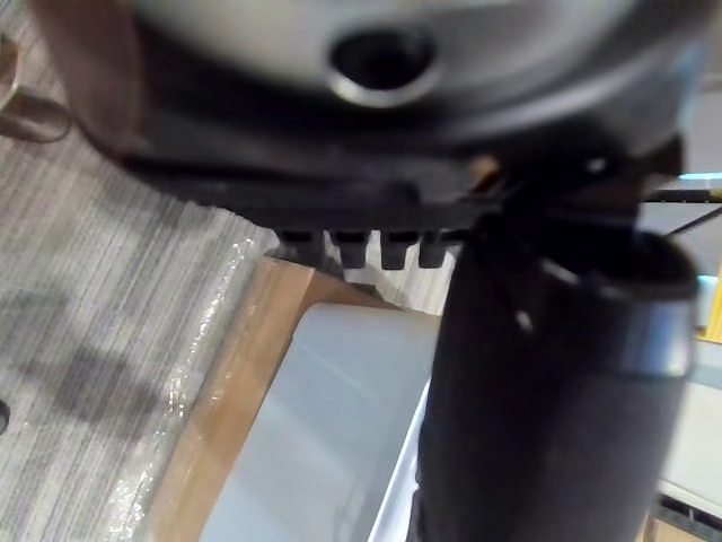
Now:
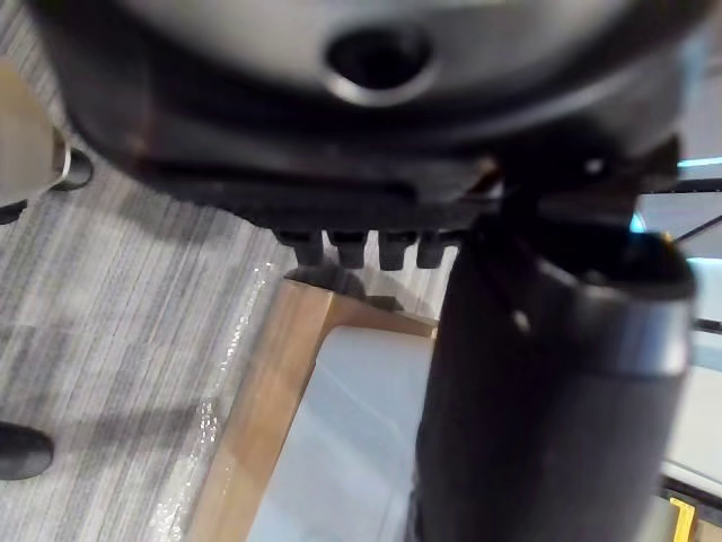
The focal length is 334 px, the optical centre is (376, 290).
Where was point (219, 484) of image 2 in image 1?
[184, 463]
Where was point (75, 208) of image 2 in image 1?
[49, 161]
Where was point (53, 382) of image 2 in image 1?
[13, 343]
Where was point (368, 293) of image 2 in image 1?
[348, 279]
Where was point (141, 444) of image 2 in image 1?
[104, 416]
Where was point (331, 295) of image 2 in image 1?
[311, 271]
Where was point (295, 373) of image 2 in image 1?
[270, 349]
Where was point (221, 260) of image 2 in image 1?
[200, 231]
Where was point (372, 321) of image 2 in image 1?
[352, 301]
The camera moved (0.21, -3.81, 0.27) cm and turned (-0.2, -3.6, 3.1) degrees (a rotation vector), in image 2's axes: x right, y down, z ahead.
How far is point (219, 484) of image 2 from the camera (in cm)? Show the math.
Match in image 1: (184, 463)
Lens distortion: small
Corrected for the turn = (184, 463) rotated by (0.2, 3.6, -3.1) degrees = (220, 465)
Parallax in y = 465 - 484 = -19 px
Pixels from centre = 465 - 290 = 175 px
Depth = (focal length × move down - pixels from centre × move ahead) / parallax = (334 × (-3.81) - 175 × 0.27) / (-19) = (-1272.54 - 47.25) / (-19) = -1319.79 / (-19) = 69.5 cm
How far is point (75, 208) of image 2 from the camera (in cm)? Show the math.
Match in image 1: (49, 161)
Lens distortion: small
Corrected for the turn = (49, 161) rotated by (0.2, 3.6, -3.1) degrees = (81, 183)
Parallax in y = 183 - 208 = -25 px
Pixels from centre = 183 - 290 = -107 px
Depth = (focal length × move down - pixels from centre × move ahead) / parallax = (334 × (-3.81) - (-107) × 0.27) / (-25) = (-1272.54 - (-28.89)) / (-25) = -1243.65 / (-25) = 49.7 cm
